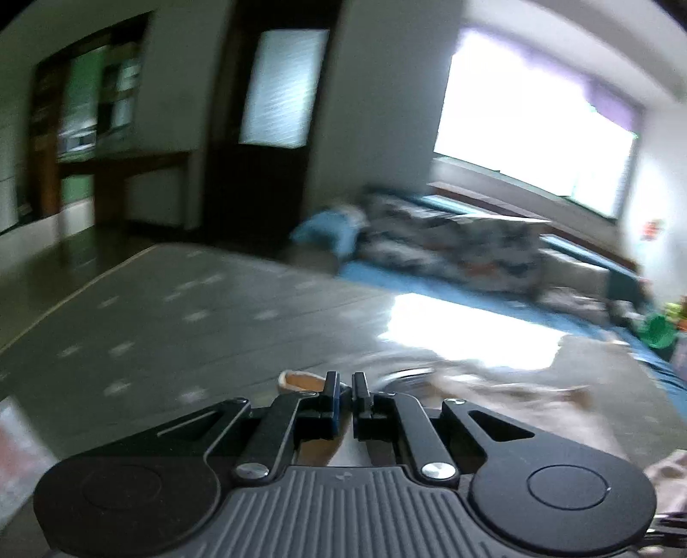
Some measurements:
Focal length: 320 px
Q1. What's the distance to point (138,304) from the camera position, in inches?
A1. 16 in.

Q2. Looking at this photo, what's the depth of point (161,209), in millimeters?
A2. 2198 mm.

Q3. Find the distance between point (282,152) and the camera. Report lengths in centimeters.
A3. 212 cm.

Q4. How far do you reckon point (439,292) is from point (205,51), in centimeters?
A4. 235 cm.

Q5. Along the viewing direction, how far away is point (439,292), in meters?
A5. 1.51 m.

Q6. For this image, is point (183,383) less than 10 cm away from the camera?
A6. No.

